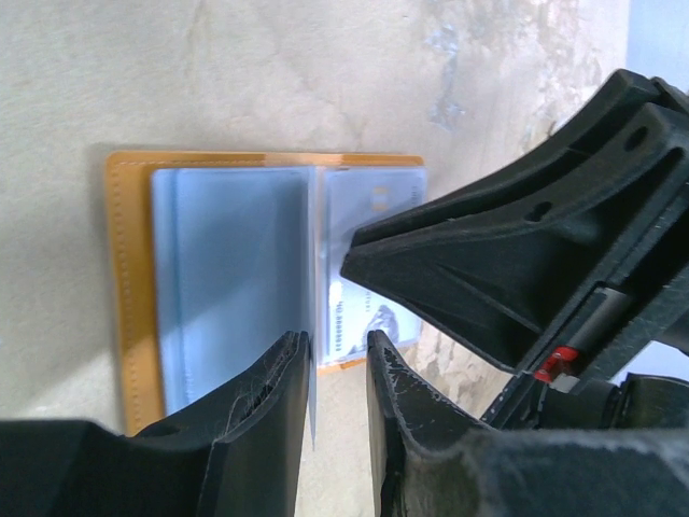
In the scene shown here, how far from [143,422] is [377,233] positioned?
111mm

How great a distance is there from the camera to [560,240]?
147 millimetres

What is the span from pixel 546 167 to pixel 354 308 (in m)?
0.11

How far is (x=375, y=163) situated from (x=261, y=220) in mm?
72

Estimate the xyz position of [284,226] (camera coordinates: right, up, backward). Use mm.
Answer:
(-24, 13, -190)

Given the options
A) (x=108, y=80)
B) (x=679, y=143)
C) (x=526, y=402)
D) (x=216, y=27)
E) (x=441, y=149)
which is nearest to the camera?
(x=679, y=143)

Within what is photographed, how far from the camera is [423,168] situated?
242 millimetres

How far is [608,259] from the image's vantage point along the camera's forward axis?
5.39 inches

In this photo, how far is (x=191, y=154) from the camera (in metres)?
0.16

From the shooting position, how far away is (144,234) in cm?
15.3

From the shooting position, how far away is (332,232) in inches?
8.07

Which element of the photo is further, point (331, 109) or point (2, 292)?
point (331, 109)

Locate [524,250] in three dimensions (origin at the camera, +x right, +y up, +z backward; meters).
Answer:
(0.061, 0.003, -0.153)

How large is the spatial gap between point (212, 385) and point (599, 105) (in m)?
0.17

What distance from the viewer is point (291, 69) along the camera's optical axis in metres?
0.18

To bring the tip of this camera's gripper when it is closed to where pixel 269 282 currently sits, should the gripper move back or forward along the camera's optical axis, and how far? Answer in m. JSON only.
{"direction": "forward", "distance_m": 0.042}

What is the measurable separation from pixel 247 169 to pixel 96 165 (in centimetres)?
5.1

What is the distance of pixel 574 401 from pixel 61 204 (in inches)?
16.08

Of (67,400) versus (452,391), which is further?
(452,391)

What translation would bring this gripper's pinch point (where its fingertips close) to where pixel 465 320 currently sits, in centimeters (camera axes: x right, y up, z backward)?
(4.9, 0.3, -2.9)

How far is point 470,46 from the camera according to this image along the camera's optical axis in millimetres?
272

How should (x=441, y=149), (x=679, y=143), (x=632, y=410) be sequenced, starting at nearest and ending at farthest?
(x=679, y=143)
(x=441, y=149)
(x=632, y=410)

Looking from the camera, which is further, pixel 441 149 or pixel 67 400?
pixel 441 149

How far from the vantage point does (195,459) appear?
45mm

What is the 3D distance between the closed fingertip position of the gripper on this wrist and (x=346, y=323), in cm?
7.2

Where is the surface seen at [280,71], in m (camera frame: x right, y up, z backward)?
(-0.025, 0.073, -0.181)

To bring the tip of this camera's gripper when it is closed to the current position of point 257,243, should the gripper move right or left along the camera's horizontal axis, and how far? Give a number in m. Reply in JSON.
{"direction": "left", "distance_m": 0.031}
